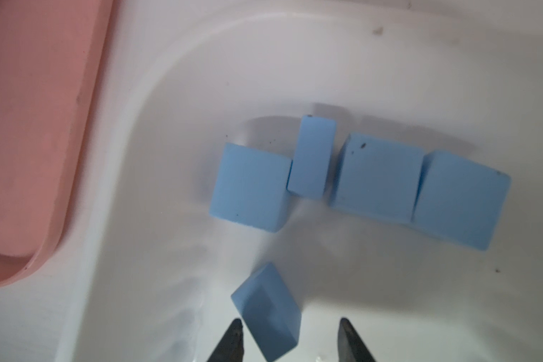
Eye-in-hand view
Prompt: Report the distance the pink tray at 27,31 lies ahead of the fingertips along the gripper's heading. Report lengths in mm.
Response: 104 millimetres.

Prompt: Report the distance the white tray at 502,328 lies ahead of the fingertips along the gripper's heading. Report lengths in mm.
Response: 13 millimetres.

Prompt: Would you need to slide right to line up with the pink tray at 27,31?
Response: No.

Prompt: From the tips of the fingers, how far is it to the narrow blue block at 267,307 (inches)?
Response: 0.5 inches.

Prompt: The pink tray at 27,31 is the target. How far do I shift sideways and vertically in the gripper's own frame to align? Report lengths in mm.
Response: Left by 159 millimetres, up by 105 millimetres.

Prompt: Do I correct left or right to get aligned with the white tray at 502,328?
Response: Right.

